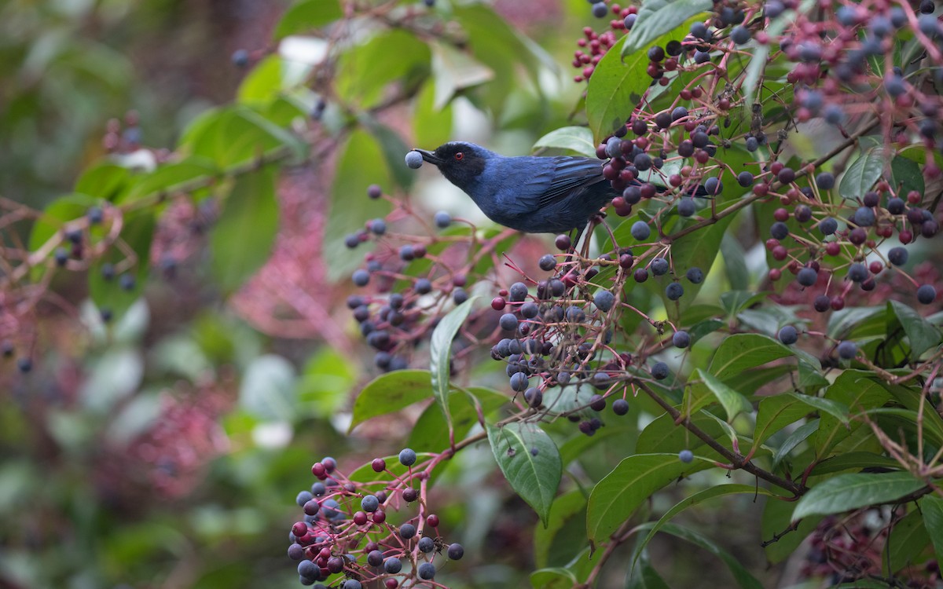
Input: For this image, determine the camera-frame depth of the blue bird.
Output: Somewhere near 62.3 centimeters.
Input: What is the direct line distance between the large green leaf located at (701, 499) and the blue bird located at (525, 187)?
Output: They're about 18.4 centimeters apart.
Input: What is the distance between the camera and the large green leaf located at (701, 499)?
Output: Maybe 55.1 centimeters.
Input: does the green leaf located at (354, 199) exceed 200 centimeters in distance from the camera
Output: No
